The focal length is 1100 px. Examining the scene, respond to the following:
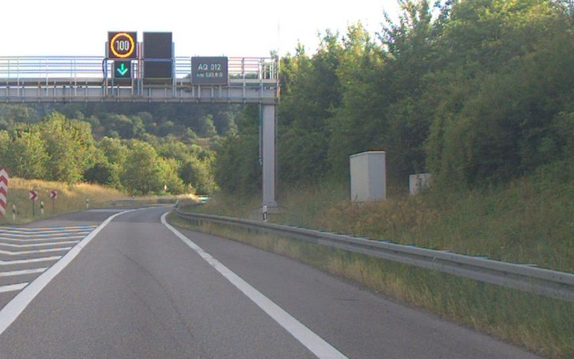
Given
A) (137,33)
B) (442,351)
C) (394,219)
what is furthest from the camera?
(137,33)

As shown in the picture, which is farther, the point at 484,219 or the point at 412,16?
the point at 412,16

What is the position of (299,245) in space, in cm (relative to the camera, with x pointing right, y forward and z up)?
(34, 3020, -171)

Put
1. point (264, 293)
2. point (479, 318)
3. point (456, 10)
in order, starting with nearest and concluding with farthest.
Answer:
1. point (479, 318)
2. point (264, 293)
3. point (456, 10)

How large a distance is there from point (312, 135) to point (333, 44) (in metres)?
6.47

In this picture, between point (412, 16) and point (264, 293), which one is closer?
point (264, 293)

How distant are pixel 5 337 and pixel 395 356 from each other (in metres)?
4.31

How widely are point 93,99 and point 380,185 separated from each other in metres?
18.5

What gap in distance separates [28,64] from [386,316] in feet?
128

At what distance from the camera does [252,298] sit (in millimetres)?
17784

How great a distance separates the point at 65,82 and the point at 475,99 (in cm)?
2395

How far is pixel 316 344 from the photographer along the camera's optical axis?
39.8 ft

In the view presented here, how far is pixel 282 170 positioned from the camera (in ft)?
206

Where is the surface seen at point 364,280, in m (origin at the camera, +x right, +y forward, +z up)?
(1.46, 21.39, -1.83)

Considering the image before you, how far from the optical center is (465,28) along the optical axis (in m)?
40.2

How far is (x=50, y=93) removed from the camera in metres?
51.5

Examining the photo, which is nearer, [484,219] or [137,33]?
[484,219]

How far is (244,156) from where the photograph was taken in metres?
79.7

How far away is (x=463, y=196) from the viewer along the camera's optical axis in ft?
104

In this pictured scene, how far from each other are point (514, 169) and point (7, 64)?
1155 inches

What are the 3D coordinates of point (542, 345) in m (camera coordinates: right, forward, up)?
(2.73, 12.24, -1.71)

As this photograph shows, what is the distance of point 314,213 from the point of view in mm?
44239

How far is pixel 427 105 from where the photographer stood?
38.3 meters
